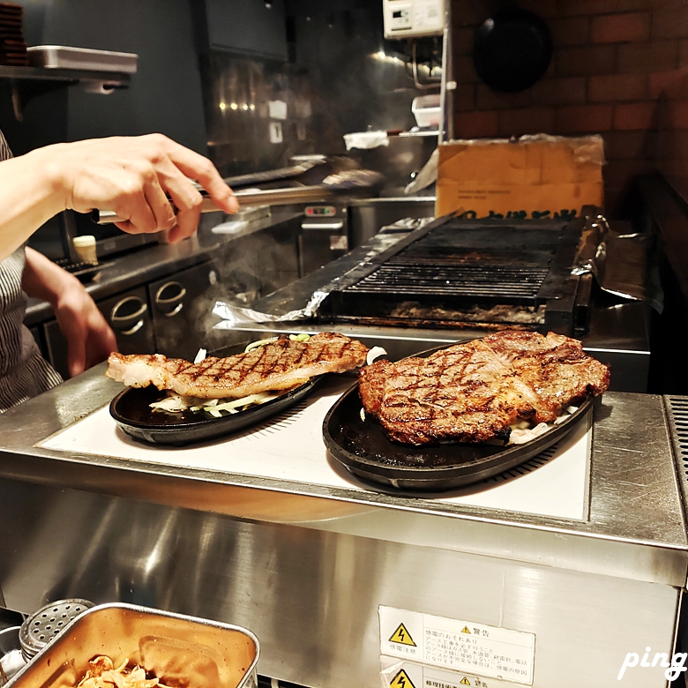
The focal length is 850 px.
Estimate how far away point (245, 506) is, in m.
0.66
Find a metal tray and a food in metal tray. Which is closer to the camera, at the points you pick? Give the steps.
Metal tray: pixel (423, 459), depth ≈ 66.0 cm
Food in metal tray: pixel (242, 367), depth ≈ 81.4 cm
Comparison: 66.0 < 81.4
Answer: metal tray
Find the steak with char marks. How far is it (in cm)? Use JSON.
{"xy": [480, 387], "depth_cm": 71.6}
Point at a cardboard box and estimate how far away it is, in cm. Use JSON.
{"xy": [519, 175], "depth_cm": 175.1}
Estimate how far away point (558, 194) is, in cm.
174.6
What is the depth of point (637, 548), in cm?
57.2
